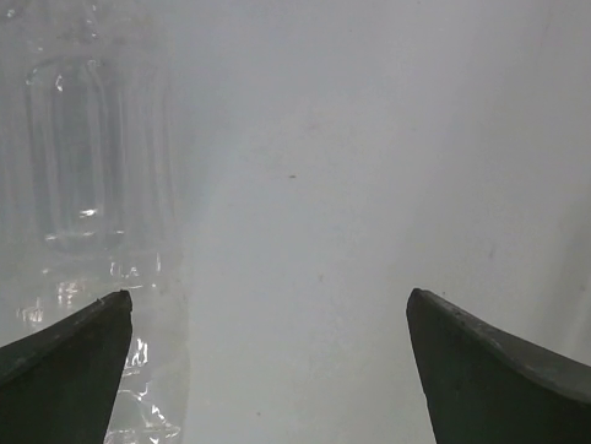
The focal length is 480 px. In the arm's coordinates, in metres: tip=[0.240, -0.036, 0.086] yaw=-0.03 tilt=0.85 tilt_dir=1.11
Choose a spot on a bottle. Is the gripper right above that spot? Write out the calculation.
Bottle: at (74, 98)
Spot straight below the gripper: (198, 266)
Offset right in the picture ≈ -0.049 m
Offset up in the picture ≈ 0.071 m
Picture right, in the arm's axes = (cos(yaw), sin(yaw)) = (cos(-0.03), sin(-0.03)) = (1.000, -0.030)
Picture up, in the arm's axes = (-sin(yaw), cos(yaw)) = (0.030, 1.000)
Move = offset right × picture right + offset up × picture up = -0.049 × (1.000, -0.030) + 0.071 × (0.030, 1.000) = (-0.047, 0.072) m
Goal = tip + move = (0.240, -0.036) + (-0.047, 0.072) = (0.193, 0.036) m
Distance to move = √((-0.047)² + 0.072²) = 0.086 m
Lined up (within 0.02 m)? 0.086 ≥ 0.02, so no
